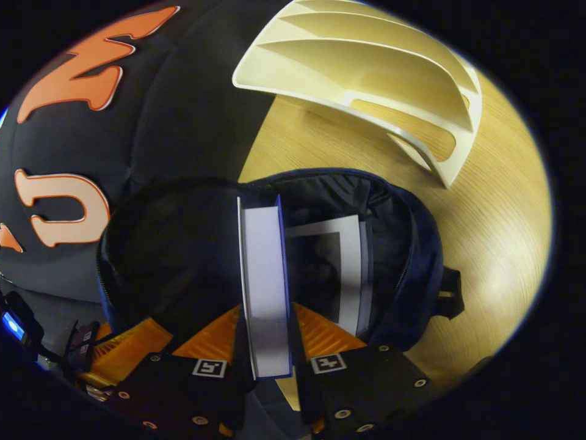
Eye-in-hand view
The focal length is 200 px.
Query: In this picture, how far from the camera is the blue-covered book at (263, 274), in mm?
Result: About 132 mm from the camera.
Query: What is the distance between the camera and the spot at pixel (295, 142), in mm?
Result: It's about 377 mm away.
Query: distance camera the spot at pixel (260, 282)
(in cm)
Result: Estimated at 13.0 cm.
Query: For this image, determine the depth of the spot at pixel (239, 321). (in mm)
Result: Maybe 114 mm.
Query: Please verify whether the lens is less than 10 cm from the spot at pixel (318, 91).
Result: no
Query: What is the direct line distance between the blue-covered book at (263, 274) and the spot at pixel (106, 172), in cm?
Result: My estimate is 44.5 cm.
